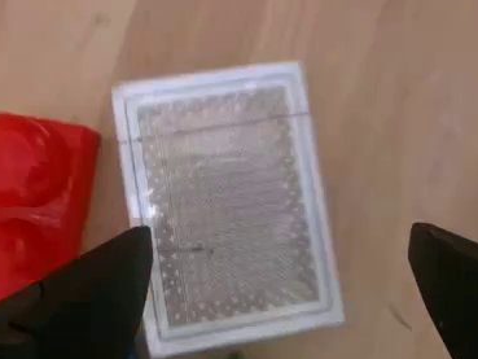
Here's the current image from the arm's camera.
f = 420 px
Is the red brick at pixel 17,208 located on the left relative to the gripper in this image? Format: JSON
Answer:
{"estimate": true}
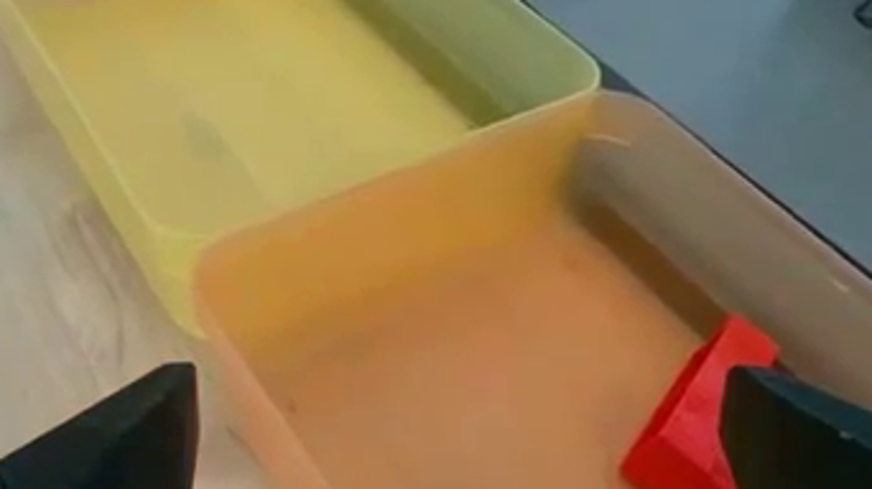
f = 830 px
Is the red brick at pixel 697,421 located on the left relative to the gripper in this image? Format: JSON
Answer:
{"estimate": false}
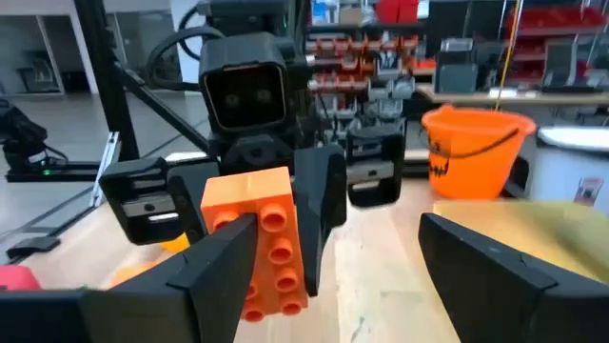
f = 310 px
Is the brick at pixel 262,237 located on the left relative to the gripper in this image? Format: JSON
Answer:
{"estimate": true}
